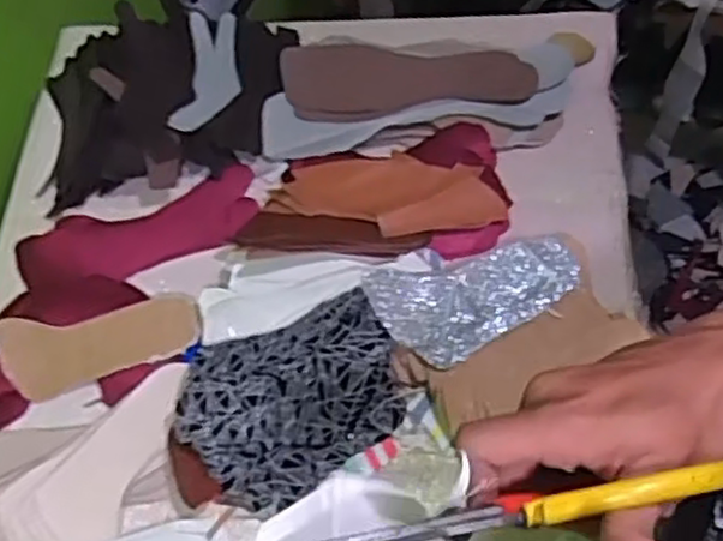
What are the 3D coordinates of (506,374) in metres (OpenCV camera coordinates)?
(0.124, 0.088, 0.724)

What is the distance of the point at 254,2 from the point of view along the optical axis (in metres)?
1.849

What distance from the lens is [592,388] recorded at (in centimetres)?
36.2

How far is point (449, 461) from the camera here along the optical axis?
0.727m

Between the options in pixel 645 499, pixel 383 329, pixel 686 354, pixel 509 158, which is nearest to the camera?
pixel 645 499

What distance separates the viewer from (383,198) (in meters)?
0.822

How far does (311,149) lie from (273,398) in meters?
0.269

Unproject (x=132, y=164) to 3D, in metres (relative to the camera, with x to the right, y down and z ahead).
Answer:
(-0.212, -0.102, 0.843)

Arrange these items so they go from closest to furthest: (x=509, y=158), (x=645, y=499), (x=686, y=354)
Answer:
(x=645, y=499)
(x=686, y=354)
(x=509, y=158)

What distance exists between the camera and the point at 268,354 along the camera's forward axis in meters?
0.729

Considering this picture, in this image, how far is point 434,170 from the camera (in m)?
0.823

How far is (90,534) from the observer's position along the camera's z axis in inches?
28.31

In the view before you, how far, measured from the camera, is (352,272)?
30.49 inches

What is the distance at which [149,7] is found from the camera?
4.641ft

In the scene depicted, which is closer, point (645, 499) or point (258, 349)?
point (645, 499)

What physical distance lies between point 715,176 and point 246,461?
52.49 inches

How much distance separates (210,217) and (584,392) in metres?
0.570

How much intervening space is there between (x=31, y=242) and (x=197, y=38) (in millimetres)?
257

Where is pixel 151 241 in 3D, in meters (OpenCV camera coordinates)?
(-0.197, -0.030, 0.857)

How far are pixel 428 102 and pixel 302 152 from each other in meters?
0.135

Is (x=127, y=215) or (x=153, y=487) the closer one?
(x=153, y=487)

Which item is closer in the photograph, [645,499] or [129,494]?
[645,499]

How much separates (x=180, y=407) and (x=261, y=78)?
0.350 metres
